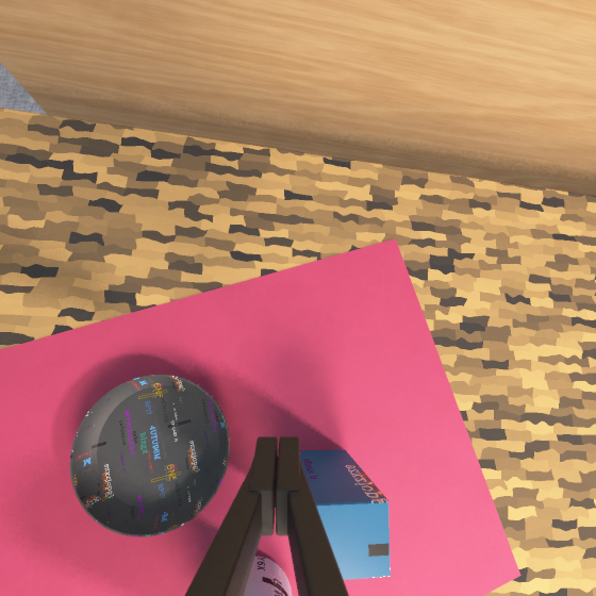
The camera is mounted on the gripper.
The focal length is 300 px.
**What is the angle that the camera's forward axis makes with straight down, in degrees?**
12 deg

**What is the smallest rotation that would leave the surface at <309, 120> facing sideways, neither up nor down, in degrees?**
0 deg

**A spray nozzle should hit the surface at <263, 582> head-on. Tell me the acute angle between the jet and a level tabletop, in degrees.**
0 deg

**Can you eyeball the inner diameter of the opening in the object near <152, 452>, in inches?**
4.6 in

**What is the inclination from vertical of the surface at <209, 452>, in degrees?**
90 deg

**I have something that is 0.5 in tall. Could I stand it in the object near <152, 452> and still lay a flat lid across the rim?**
yes

